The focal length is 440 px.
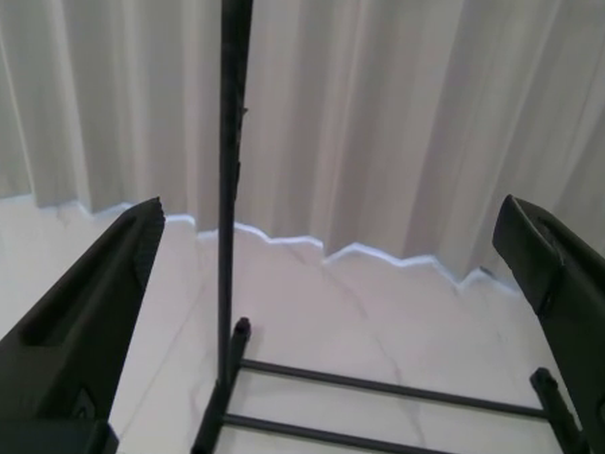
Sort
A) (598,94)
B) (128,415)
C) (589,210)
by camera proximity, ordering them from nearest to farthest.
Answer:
(128,415)
(598,94)
(589,210)

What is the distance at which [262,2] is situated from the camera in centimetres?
108.9

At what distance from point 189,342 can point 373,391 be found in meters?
0.428

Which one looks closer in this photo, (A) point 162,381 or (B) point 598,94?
(A) point 162,381

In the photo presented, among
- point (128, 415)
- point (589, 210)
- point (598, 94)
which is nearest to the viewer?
point (128, 415)

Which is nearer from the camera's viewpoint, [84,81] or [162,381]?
[162,381]

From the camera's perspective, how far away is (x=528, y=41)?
41.38 inches

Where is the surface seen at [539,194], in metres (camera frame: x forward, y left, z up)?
(1.208, -0.658, 0.089)

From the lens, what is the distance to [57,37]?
1191 millimetres

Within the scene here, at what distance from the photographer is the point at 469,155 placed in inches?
48.09

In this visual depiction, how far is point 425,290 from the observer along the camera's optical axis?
128.9 centimetres

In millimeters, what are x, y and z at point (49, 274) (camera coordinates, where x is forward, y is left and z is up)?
(1129, 667, -125)

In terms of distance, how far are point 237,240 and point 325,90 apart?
0.533 meters

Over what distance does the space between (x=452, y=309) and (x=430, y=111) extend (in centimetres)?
55.0

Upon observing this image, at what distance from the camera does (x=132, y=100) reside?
1.275 meters

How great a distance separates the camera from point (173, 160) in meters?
1.355

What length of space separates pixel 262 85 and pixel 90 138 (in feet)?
1.828

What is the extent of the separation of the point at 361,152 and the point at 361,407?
0.689 metres

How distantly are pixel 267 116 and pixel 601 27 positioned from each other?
85.1cm

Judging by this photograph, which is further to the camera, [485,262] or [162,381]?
[485,262]

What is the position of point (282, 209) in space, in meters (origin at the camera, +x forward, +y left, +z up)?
(1.370, 0.063, 0.054)

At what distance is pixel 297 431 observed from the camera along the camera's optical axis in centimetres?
83.1

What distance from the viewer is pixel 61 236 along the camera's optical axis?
4.211 ft
